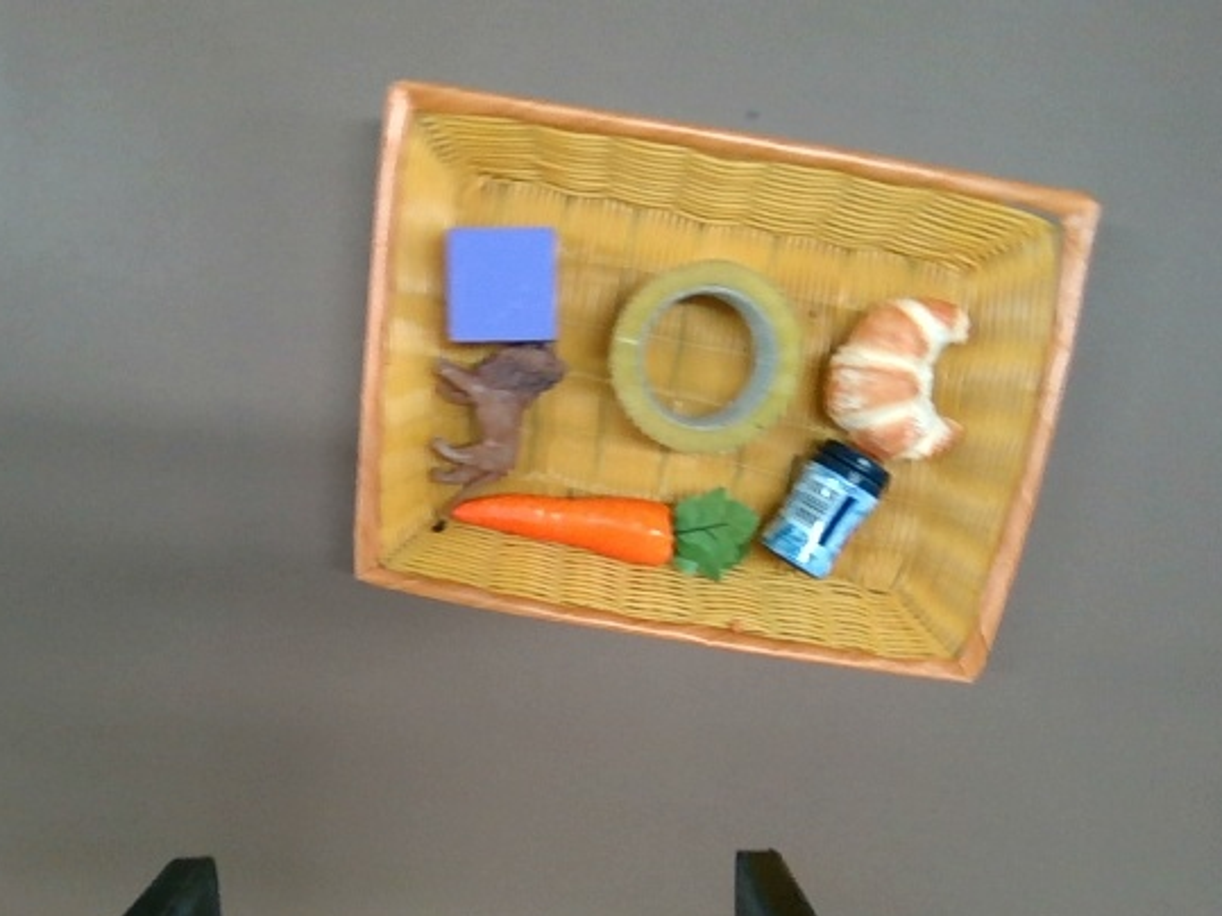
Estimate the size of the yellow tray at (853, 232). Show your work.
Real size ≈ 39.7 cm
Edges: (368, 330), (1048, 442)
Size in the image = √((1048 − 368)² + (442 − 330)²) = 689 px
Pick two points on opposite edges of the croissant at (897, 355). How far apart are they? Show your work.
Real size ≈ 9.5 cm
Edges: (888, 460), (902, 299)
Size in the image = √((902 − 888)² + (460 − 299)²) = 162 px
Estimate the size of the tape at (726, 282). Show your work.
Real size ≈ 11.0 cm
Edges: (706, 261), (706, 452)
Size in the image = 452 − 261 = 191 px
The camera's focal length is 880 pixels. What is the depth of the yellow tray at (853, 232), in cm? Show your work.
Distance from the camera = focal length × real size / size in the image = 880 × 39.7 / 689 = 50.7 cm
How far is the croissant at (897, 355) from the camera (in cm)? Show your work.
Distance from the camera = focal length × real size / size in the image = 880 × 9.5 / 162 = 51.6 cm
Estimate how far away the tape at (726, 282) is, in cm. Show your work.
Distance from the camera = focal length × real size / size in the image = 880 × 11.0 / 191 = 50.7 cm
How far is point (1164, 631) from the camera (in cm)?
59.0
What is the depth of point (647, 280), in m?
0.548
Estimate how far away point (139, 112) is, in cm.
53.4
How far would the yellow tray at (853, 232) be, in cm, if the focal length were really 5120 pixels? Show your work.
Distance from the camera = focal length × real size / size in the image = 5120 × 39.7 / 689 = 295.0 cm
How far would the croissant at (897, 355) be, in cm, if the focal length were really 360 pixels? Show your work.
Distance from the camera = focal length × real size / size in the image = 360 × 9.5 / 162 = 21.1 cm
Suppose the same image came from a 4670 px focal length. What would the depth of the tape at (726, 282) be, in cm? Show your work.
Distance from the camera = focal length × real size / size in the image = 4670 × 11.0 / 191 = 269.0 cm
